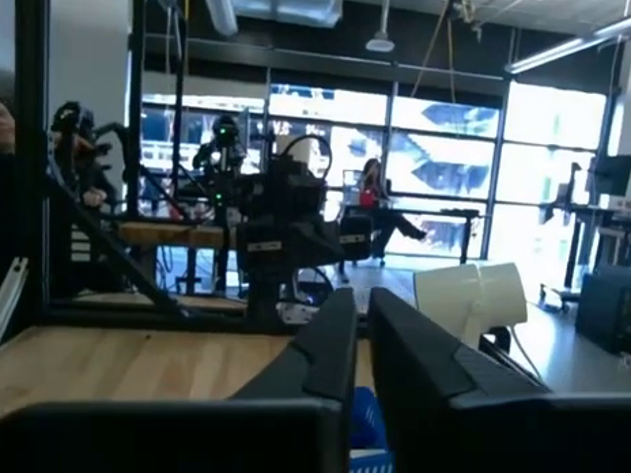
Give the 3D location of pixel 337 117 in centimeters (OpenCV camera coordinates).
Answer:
(22.7, -118.7, 441.4)

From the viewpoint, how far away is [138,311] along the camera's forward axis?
0.738m

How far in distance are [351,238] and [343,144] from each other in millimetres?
3966

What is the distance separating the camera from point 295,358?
7.0 centimetres

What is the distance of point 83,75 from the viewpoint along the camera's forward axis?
130.82 inches

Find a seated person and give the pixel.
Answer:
(373, 197)

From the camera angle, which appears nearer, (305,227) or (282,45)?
(305,227)

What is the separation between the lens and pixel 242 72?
4.320 m

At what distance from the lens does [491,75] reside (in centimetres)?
440.5

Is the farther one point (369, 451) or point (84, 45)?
point (84, 45)

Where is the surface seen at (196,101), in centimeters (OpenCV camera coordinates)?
(-115.7, -132.0, 434.0)

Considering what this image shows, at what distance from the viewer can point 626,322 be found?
3.018m

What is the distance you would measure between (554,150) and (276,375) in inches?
201.76

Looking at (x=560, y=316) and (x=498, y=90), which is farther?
(x=498, y=90)

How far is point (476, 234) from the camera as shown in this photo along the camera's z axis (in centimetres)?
457.7

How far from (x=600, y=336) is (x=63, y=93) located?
4.358m

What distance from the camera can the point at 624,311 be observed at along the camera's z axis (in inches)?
118.56

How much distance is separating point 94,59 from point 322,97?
202.6cm
